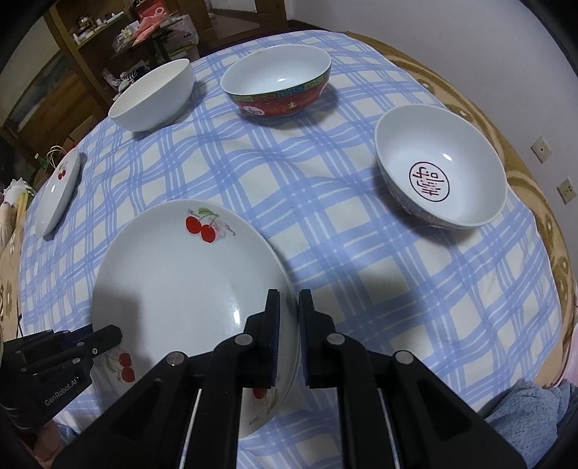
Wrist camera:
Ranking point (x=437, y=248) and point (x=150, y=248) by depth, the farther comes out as point (x=150, y=248).
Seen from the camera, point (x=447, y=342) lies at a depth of 12.2 centimeters.
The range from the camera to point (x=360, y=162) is 18.4 centimeters.
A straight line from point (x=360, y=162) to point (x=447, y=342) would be 16.7 centimeters long.
